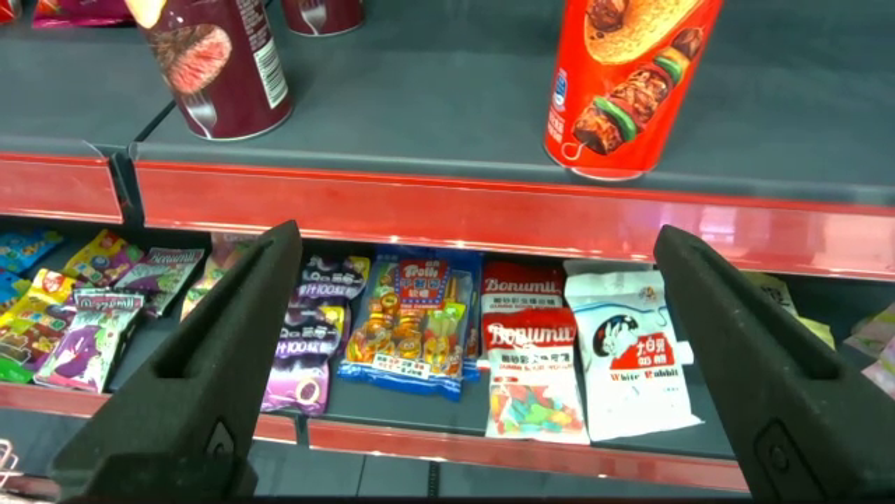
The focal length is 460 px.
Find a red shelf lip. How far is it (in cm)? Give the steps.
Location: (462, 203)
Edges: (513, 251), (518, 184)
Size in the image = √((518 − 513)² + (251 − 184)²) = 67 px
Actual size ≈ 3.7 cm
Distance = focal length × actual size ÷ size in the image = 460 × 3.7 ÷ 67 = 25.4 cm
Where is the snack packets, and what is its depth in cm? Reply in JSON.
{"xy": [418, 329], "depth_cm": 61.1}
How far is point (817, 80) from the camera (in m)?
0.317
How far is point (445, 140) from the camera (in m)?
0.269
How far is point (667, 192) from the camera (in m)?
0.241
